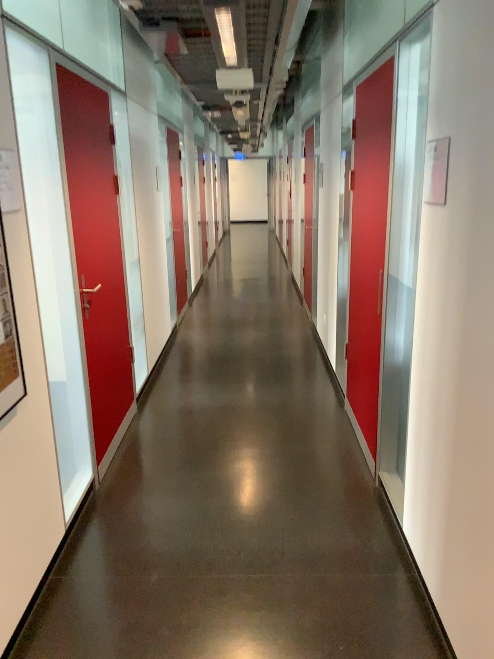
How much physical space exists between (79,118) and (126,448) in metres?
1.93

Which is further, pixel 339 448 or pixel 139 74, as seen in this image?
pixel 139 74

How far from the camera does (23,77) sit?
6.89 feet

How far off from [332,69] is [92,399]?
9.50 ft

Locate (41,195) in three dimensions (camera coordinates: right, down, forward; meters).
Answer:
(-0.88, -0.54, 2.34)

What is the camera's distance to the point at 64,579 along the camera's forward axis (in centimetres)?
229

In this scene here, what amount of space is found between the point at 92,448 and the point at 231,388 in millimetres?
1518

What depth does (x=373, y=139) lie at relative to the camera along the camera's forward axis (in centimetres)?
282

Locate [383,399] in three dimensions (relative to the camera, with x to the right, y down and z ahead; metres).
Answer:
(0.71, 0.40, 2.81)

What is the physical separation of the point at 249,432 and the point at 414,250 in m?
1.68

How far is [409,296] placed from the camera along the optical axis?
2.45 m

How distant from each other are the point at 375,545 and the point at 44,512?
1.43 m

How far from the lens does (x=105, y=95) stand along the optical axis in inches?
127

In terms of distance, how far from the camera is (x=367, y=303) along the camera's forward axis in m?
3.04

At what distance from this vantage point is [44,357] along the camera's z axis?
87.2 inches

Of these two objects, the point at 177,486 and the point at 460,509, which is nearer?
the point at 460,509

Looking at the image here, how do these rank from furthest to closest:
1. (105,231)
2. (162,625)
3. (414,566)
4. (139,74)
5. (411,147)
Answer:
1. (139,74)
2. (105,231)
3. (411,147)
4. (414,566)
5. (162,625)

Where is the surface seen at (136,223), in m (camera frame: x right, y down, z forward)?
(-0.81, -0.73, 4.05)

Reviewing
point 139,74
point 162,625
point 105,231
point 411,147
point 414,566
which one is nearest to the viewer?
point 162,625

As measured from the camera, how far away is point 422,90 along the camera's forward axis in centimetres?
222

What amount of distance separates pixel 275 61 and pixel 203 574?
3.55 metres

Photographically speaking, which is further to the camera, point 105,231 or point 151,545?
point 105,231

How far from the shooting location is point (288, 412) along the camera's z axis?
12.5 feet
